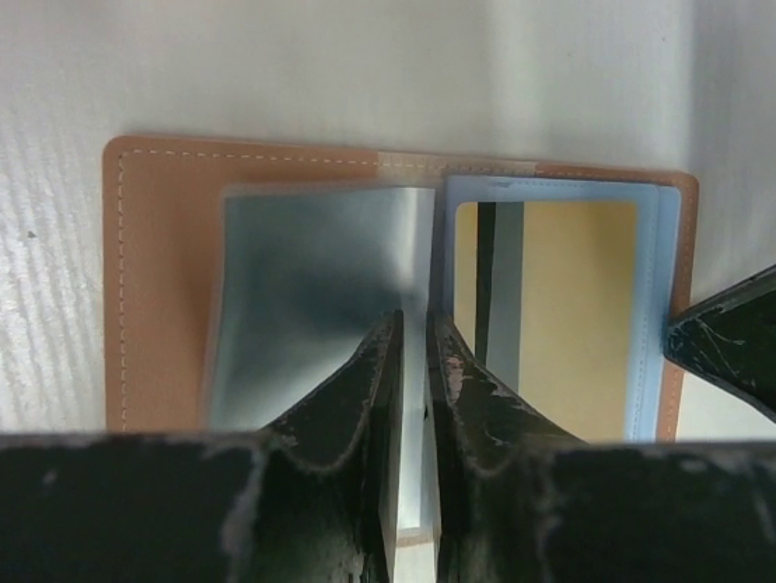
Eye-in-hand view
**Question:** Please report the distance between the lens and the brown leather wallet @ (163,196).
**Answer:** 13.1 centimeters

